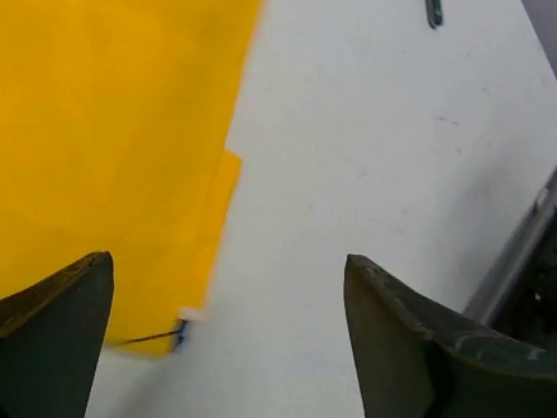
Operator: Figure out the depth difference between the spot at pixel <28, 58> and the closer spot at pixel <358, 359>
In centimetres, please. Tell me briefly.
Robot: About 11.6 centimeters further away.
Operator: Figure out the depth difference between the spot at pixel <465, 95> and the closer spot at pixel <87, 331>
In centimetres, please. Tell me briefly.
Robot: About 35.7 centimeters further away.
Operator: Figure out the depth difference between the spot at pixel <550, 281> and the closer spot at pixel <231, 124>
In centimetres, please. Tell me briefly.
Robot: About 15.6 centimeters further away.
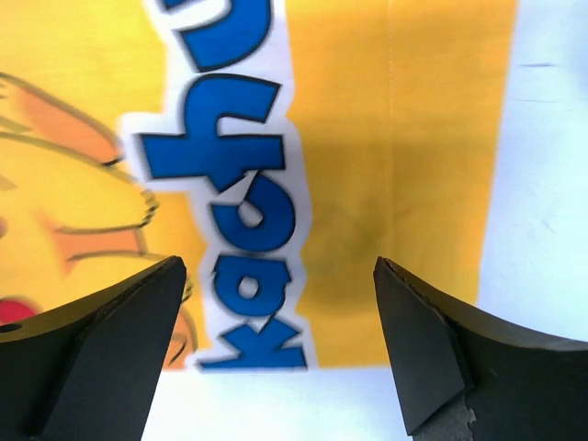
Operator: Figure out the depth difference between the spot at pixel <248, 375> and the closer spot at pixel <246, 57>
In centimetres, please. Tell me briefly.
Robot: About 9.7 centimeters further away.
Operator: Figure out the depth difference between the spot at pixel <204, 203> and the closer spot at pixel <550, 45>
In centimetres, please. Tell me briefly.
Robot: About 4.3 centimeters further away.
